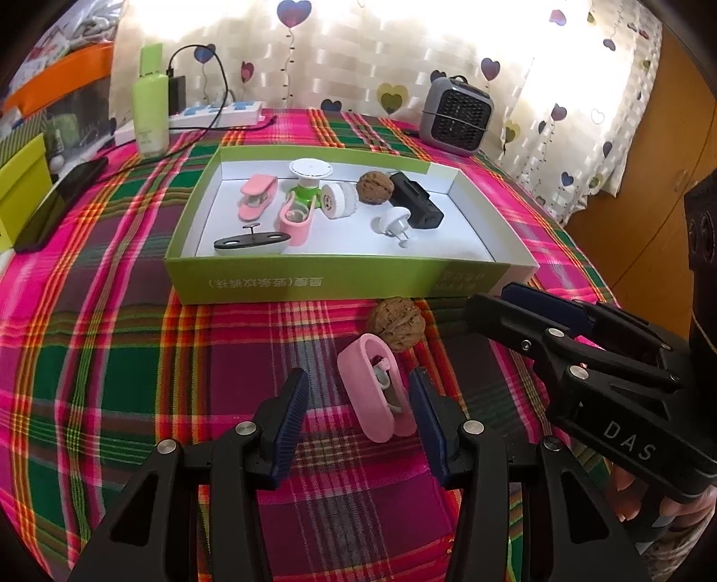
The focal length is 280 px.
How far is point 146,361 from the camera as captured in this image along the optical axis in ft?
0.360

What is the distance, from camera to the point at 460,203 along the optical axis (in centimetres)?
26.0

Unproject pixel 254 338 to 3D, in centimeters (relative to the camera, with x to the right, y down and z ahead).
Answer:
(-5.3, 1.7, 13.4)

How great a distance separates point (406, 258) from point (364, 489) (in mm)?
113

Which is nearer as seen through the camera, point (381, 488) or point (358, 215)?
point (381, 488)

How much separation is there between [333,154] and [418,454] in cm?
23.6

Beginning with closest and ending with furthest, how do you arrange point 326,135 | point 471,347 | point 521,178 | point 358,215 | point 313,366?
point 313,366 → point 471,347 → point 358,215 → point 326,135 → point 521,178

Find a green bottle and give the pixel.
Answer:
(150, 112)

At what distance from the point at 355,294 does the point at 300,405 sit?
0.244ft

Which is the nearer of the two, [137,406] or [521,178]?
[137,406]

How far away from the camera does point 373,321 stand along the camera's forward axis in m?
0.135

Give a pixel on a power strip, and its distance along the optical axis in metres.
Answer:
(240, 115), 0.307 metres

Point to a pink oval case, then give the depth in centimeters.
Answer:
[375, 391], 10.9 centimeters

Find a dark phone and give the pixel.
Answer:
(58,202)

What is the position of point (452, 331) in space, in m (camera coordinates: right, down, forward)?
(0.058, 0.016, 0.164)

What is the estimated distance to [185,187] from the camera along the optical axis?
20.0cm

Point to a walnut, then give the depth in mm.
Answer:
(396,323), 133 mm

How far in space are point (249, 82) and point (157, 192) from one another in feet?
1.185

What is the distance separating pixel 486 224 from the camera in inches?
8.90

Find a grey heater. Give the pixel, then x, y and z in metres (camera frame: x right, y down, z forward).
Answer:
(456, 117), at (0.160, -0.303, 0.350)

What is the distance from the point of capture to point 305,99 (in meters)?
0.422

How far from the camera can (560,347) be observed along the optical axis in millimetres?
76

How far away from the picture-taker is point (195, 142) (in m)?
0.265
